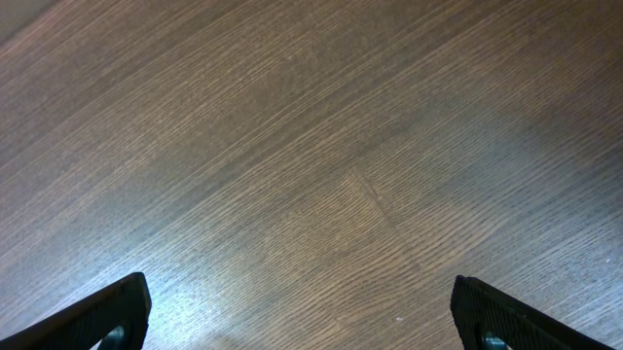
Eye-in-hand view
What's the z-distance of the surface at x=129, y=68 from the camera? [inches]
approx. 11.1 inches

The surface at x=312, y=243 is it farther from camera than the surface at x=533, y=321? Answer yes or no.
yes

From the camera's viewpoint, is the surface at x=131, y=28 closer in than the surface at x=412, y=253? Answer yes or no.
no

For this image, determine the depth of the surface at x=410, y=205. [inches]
approx. 9.7 inches

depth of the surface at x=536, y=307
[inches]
approx. 9.1 inches

